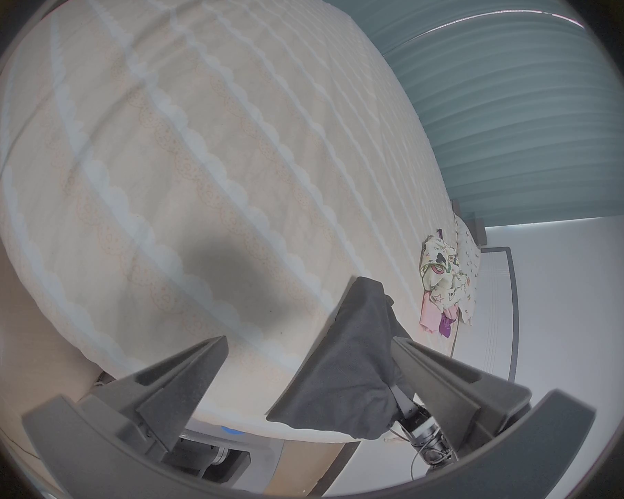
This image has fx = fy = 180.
<question>Find the depth of pixel (314, 297). (Unit: inches) Number only.</question>
<answer>7.3</answer>
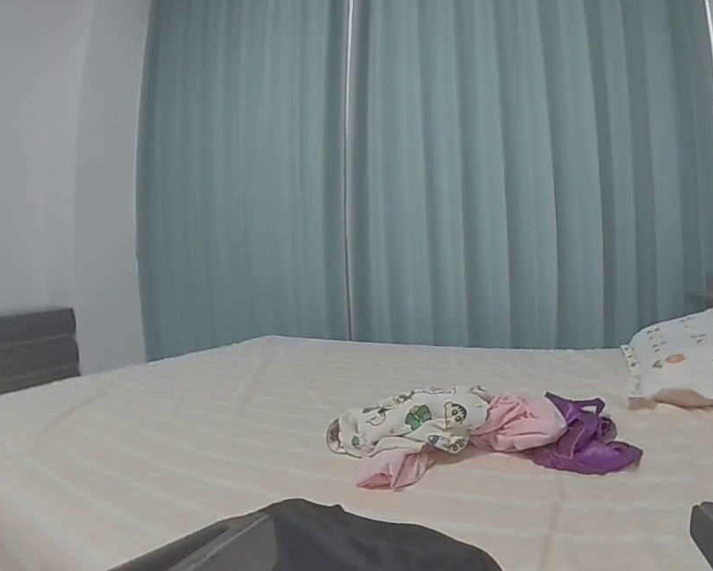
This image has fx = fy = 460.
<question>Find the depth of pixel (520, 337). (Unit: inches) Number only.</question>
<answer>74.3</answer>
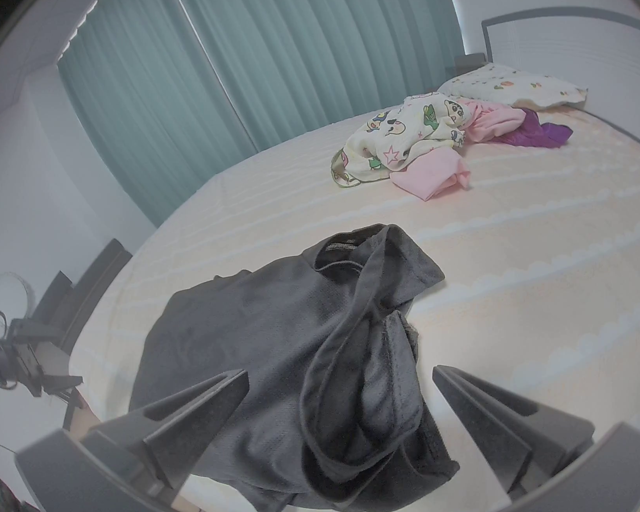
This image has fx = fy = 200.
<question>Find the depth of pixel (348, 103). (Unit: inches) Number only.</question>
<answer>48.7</answer>
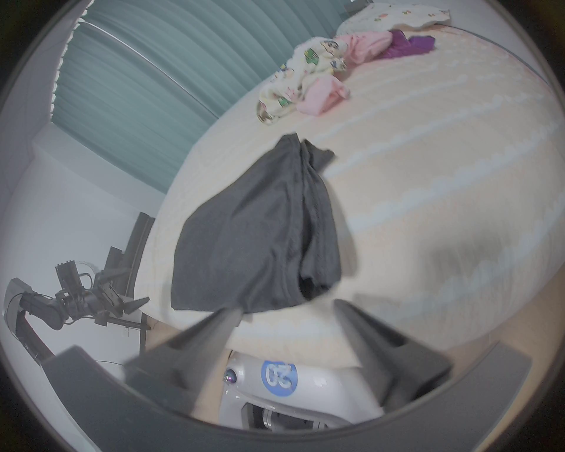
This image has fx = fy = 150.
<question>Find the depth of pixel (377, 137). (Unit: inches) Number only.</question>
<answer>5.7</answer>
